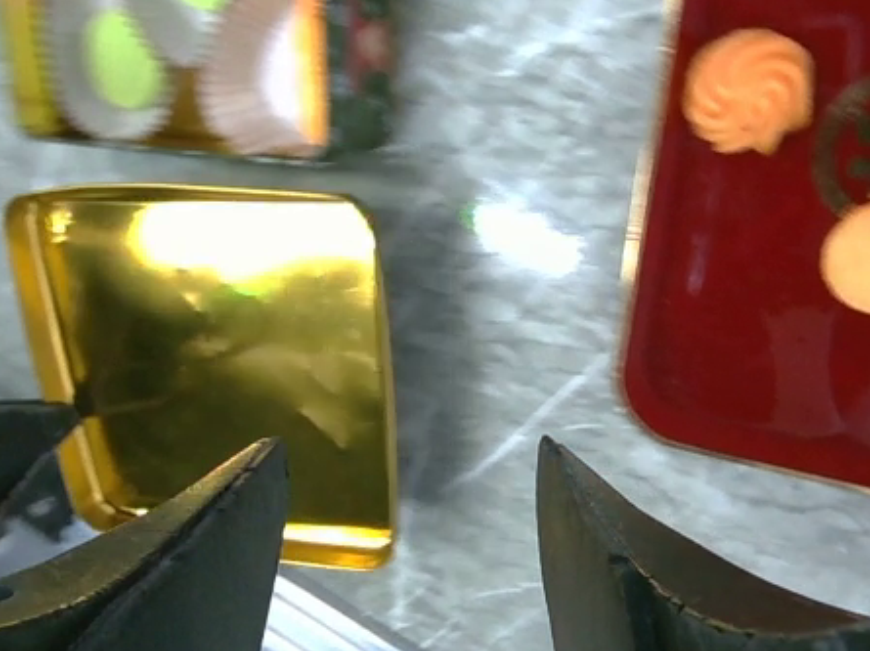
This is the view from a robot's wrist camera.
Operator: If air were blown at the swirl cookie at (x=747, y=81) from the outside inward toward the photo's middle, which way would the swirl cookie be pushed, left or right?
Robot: left
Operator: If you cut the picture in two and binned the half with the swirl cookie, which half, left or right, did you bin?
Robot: right
